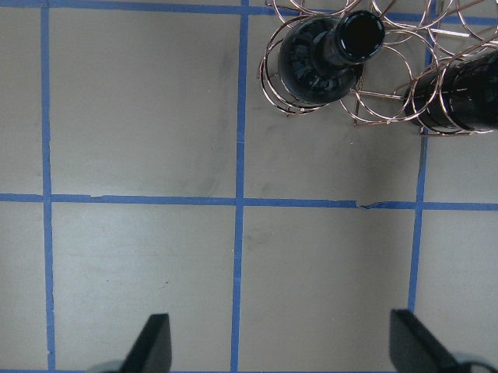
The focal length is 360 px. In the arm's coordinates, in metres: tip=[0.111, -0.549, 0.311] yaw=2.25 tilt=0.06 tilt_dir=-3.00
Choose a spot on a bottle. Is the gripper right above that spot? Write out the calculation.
Bottle: at (324, 52)
Where the gripper would land: (253, 221)
Offset right in the picture ≈ 0.041 m
Offset up in the picture ≈ 0.145 m
Picture right, in the arm's axes = (cos(yaw), sin(yaw)) = (cos(2.25), sin(2.25)) = (-0.628, 0.778)
Picture up, in the arm's axes = (-sin(yaw), cos(yaw)) = (-0.778, -0.628)
Move = offset right × picture right + offset up × picture up = 0.041 × (-0.628, 0.778) + 0.145 × (-0.778, -0.628) = (-0.139, -0.059) m
New position = tip + move = (0.111, -0.549) + (-0.139, -0.059) = (-0.028, -0.608) m
Distance to move = √((-0.139)² + (-0.059)²) = 0.151 m
Lined up (within 0.02 m)? 0.151 ≥ 0.02, so no
